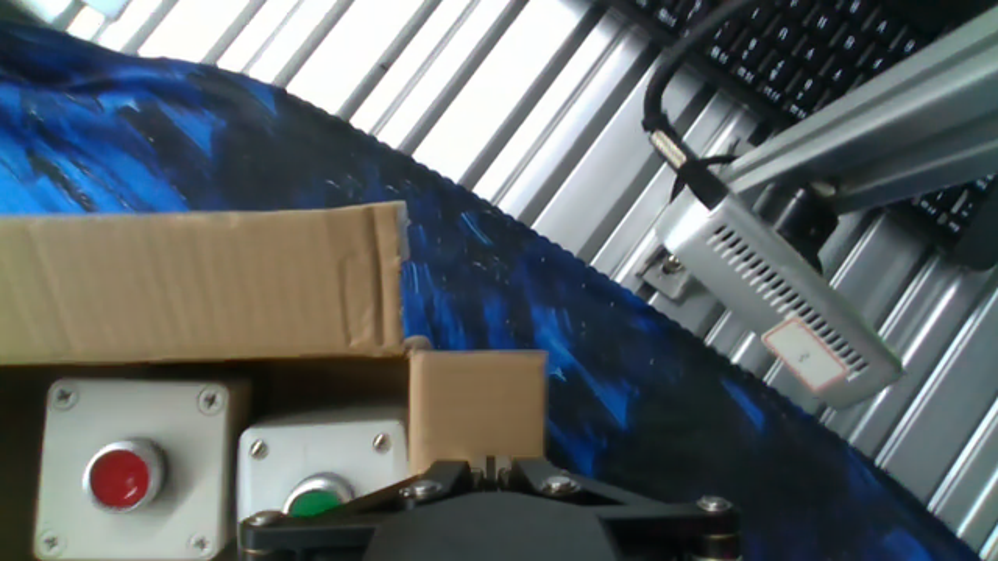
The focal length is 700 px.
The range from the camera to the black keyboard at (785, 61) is 39.5 centimeters.
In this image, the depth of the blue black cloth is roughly 39.8 centimeters.
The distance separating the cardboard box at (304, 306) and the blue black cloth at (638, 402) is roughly 22.0 centimeters.
